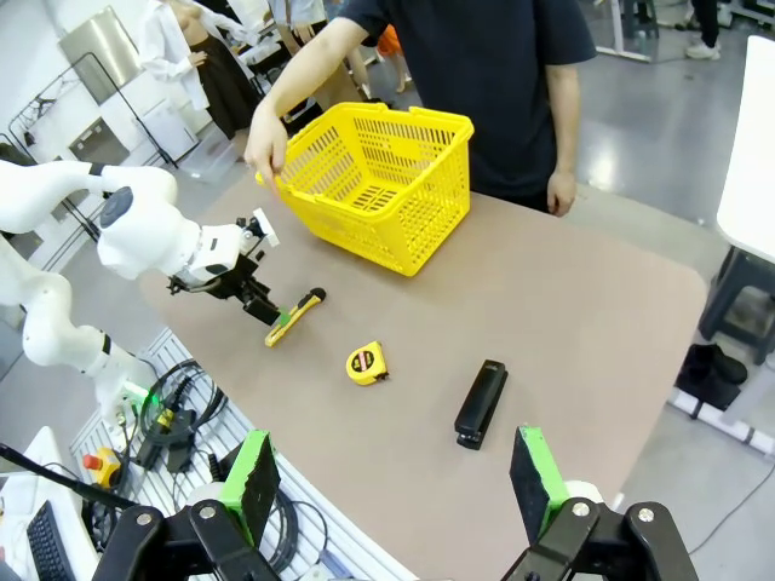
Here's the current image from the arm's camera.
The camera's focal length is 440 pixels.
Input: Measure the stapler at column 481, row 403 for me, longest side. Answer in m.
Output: 0.12 m
